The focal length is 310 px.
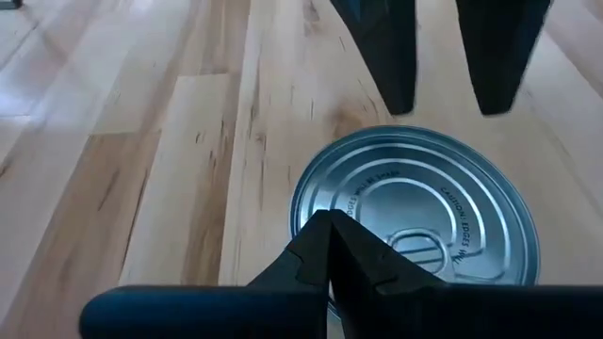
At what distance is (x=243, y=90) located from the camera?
193 mm

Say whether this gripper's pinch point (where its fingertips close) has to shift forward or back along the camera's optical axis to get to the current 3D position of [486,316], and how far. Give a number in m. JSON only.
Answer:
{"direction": "back", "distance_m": 0.074}

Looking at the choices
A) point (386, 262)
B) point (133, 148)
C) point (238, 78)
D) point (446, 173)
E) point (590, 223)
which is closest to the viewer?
point (386, 262)

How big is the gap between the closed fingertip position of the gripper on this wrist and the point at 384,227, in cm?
2.0

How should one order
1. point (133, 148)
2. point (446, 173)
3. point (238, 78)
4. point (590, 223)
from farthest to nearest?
point (238, 78) > point (133, 148) > point (590, 223) > point (446, 173)

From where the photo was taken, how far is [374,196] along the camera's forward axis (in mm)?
117

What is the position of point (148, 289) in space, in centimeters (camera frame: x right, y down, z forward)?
(-1.8, 1.3, 3.4)

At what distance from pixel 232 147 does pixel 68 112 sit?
0.111 meters

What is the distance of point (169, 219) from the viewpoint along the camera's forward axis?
14.7 cm

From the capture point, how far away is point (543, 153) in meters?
0.160

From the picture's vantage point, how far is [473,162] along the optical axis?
0.119m

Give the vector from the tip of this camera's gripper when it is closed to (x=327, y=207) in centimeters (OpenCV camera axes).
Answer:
(-0.1, -0.6, 0.6)

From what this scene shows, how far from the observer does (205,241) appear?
141mm

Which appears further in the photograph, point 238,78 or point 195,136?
point 238,78

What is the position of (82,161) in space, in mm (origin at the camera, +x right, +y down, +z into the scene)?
(-122, -6, 167)

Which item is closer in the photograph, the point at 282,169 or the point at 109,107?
the point at 282,169

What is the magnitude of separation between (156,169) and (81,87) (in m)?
0.096

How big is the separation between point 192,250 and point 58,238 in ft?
0.217

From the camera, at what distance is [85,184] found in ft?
0.522

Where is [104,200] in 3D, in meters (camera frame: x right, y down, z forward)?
(-0.102, 0.014, 0.154)

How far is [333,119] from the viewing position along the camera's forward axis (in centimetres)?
17.8

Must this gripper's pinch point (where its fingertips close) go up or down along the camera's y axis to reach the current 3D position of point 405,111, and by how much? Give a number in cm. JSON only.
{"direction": "up", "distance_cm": 4.1}

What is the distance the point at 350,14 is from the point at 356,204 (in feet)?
0.233

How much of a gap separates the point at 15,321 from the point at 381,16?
0.609ft

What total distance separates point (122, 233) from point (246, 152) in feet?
0.235

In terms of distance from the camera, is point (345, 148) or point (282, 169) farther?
point (282, 169)

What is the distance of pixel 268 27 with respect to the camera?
228 mm
